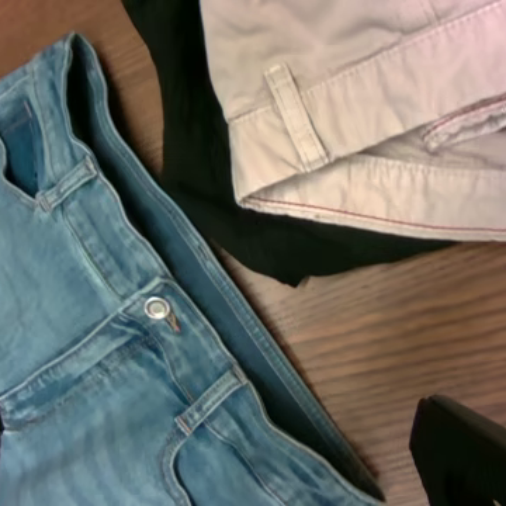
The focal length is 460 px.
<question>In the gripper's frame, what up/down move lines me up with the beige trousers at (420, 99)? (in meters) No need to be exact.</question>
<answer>0.05 m up</answer>
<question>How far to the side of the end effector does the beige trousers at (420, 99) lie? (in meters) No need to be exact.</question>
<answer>0.10 m to the right</answer>
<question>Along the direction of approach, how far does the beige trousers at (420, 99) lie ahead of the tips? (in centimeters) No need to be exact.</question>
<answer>15 cm</answer>
